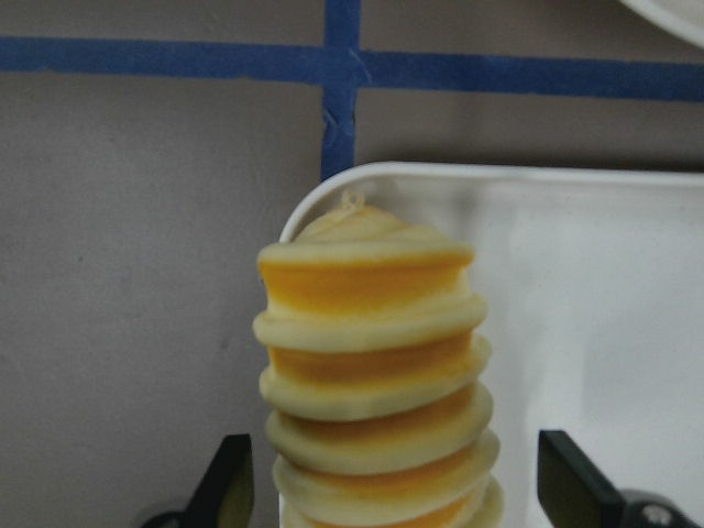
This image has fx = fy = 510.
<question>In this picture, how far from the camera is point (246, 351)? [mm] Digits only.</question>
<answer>176</answer>
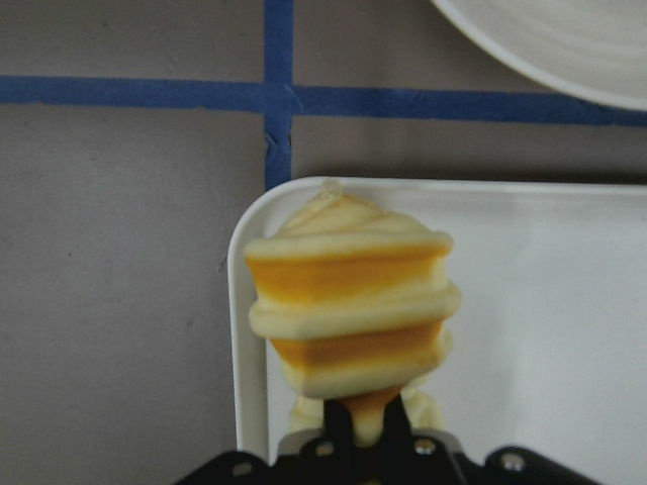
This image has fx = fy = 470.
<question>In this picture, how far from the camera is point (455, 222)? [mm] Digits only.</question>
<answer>175</answer>
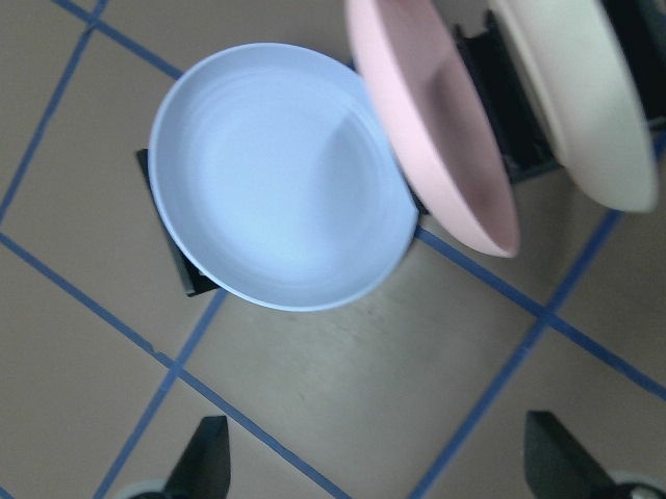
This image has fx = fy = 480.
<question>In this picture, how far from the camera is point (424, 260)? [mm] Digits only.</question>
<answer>379</answer>
